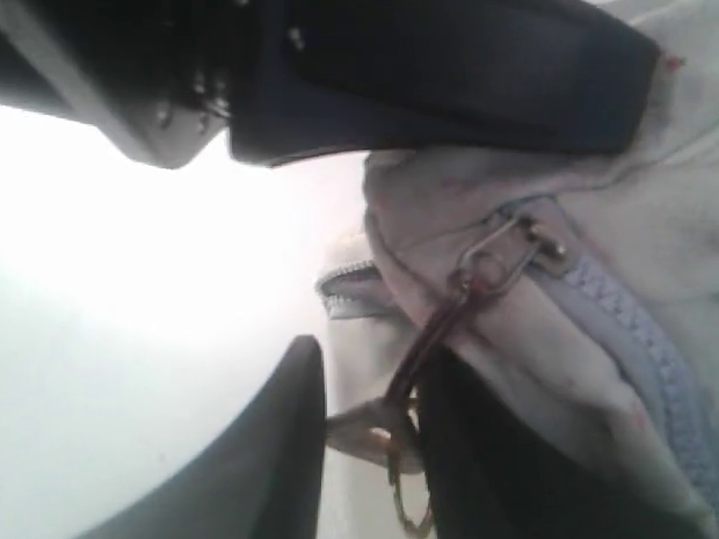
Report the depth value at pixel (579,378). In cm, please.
10.7 cm.
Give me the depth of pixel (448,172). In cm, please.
11.9 cm.
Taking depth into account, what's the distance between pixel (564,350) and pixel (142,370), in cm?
24.0 cm.
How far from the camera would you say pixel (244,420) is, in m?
0.088 m.
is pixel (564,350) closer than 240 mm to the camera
Yes.
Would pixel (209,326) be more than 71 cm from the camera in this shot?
No.
